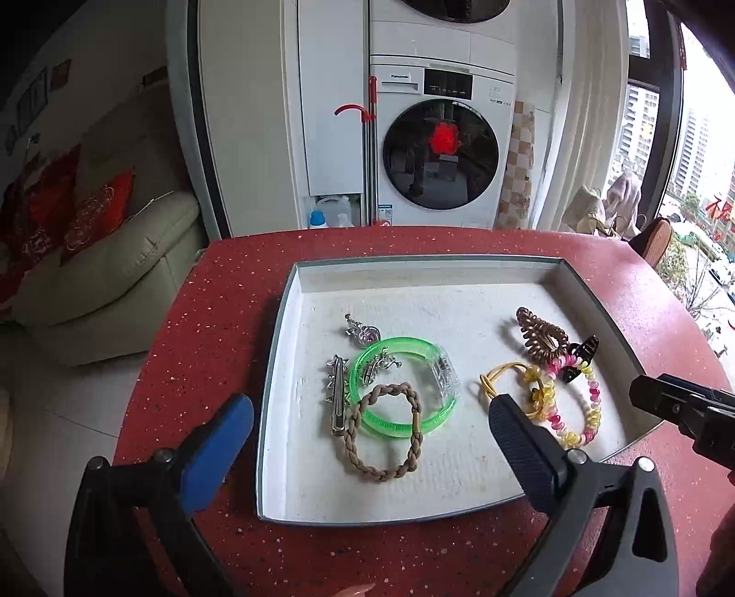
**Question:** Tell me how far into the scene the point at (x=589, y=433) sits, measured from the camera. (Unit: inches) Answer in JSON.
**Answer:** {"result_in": 5.9}

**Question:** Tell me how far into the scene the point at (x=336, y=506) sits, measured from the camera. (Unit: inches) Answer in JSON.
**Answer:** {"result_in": 5.5}

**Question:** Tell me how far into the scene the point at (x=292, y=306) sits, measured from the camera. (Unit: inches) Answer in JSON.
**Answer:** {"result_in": 9.2}

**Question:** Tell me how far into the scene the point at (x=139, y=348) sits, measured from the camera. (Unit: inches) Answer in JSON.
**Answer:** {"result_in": 28.7}

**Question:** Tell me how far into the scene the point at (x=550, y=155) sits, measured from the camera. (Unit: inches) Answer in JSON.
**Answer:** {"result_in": 43.9}

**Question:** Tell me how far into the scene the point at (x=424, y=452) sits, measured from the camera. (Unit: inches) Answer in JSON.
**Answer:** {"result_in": 6.4}

